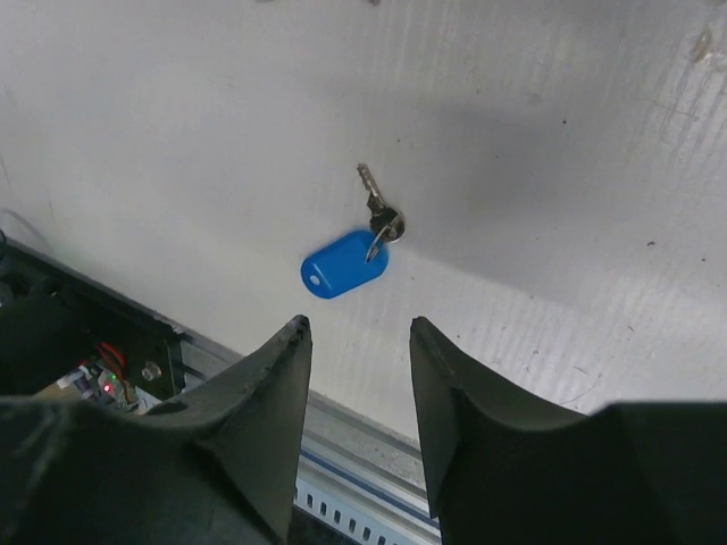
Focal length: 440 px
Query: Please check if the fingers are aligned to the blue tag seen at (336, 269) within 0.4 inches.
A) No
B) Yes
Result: A)
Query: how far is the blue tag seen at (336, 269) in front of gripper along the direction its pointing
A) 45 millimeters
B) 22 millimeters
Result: A)
